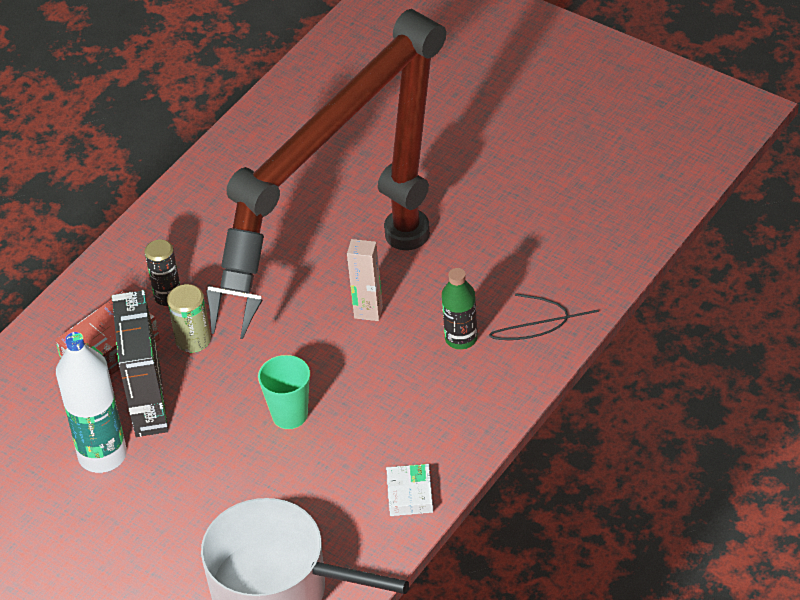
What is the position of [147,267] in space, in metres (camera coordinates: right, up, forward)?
(-0.480, 0.062, 4.693)

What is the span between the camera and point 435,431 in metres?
4.38

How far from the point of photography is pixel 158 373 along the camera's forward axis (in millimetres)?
4405

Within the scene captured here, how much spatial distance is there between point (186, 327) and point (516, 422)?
0.63 m

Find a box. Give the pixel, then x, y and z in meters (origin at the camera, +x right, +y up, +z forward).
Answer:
[409, 490], at (0.016, -0.329, 4.266)

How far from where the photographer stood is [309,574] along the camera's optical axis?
13.314 feet

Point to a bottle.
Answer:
(90, 406)

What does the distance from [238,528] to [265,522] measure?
0.05 m

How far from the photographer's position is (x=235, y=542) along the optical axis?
4217 millimetres

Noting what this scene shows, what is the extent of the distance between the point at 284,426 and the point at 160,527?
29.5 centimetres

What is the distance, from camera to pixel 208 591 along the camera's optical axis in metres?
4.18

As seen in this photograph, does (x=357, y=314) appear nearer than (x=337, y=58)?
Yes

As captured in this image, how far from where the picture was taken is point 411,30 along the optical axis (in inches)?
171.97

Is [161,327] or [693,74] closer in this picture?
[161,327]

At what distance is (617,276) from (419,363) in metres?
0.42

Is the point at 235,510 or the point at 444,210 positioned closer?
the point at 235,510

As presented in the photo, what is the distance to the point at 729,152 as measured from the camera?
15.750ft

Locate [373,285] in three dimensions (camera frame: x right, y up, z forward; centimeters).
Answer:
(-4.8, 2.6, 449.3)

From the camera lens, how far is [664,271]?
4624 millimetres
